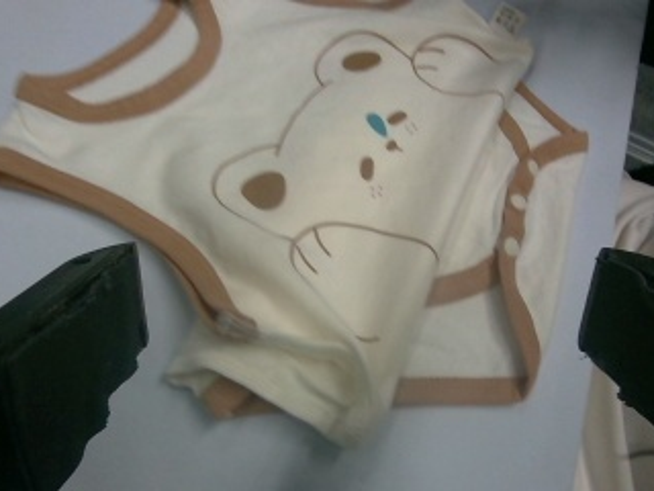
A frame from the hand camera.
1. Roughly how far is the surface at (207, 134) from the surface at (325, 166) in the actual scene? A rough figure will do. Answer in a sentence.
Between the surface at (207, 134) and the surface at (325, 166), the distance is 0.06 metres.
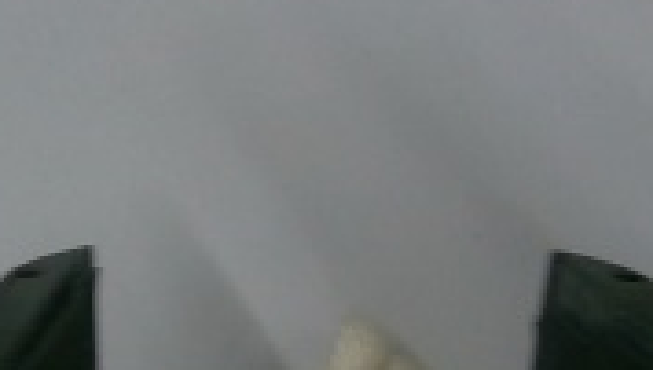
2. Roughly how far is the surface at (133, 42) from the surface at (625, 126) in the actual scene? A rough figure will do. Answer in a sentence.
Between the surface at (133, 42) and the surface at (625, 126), the distance is 0.10 metres.
